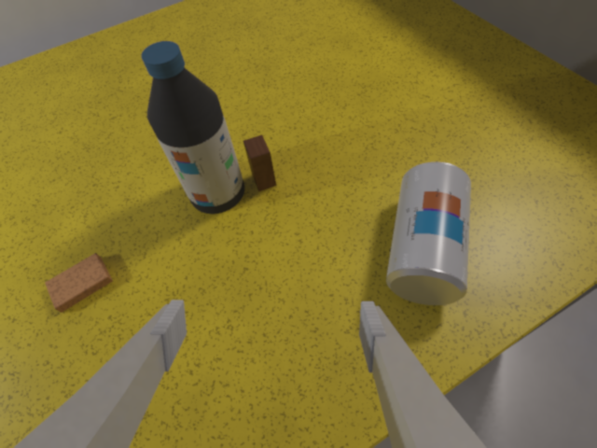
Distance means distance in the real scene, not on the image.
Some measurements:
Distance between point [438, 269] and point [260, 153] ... 207 millimeters
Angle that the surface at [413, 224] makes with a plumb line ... 54 degrees
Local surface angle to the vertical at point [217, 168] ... 0 degrees
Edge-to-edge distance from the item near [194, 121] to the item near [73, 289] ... 110 millimeters
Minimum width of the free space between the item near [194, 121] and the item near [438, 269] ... 170 millimeters
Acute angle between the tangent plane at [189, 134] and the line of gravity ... 2 degrees
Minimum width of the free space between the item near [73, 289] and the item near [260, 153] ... 179 millimeters
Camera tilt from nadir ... 33 degrees
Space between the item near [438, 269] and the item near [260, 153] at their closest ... 136 millimeters
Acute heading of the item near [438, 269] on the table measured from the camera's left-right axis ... 75 degrees
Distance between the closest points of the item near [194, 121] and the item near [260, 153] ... 12 millimeters
